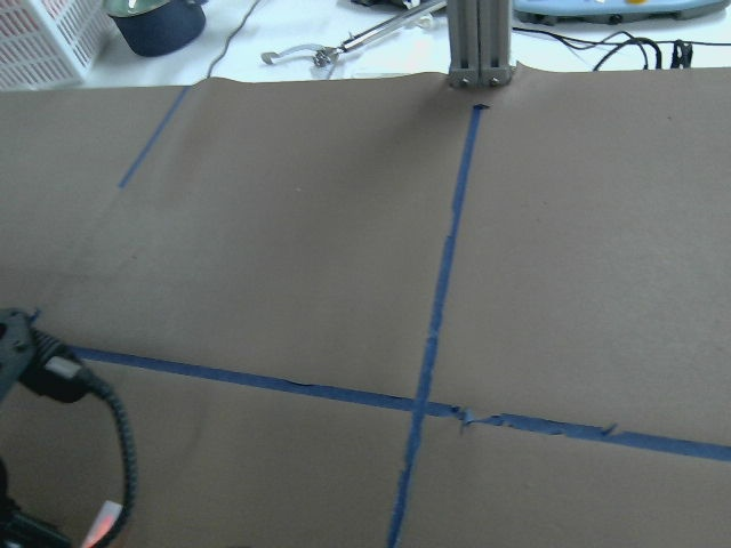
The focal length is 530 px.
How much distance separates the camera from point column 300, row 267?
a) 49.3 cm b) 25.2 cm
a)

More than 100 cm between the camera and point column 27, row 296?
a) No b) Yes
a)

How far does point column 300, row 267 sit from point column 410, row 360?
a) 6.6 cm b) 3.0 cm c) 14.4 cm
c)

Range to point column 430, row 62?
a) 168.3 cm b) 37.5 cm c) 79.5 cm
c)

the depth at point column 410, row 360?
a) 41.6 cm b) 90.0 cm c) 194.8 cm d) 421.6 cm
a)

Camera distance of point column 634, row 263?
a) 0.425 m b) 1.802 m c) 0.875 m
a)

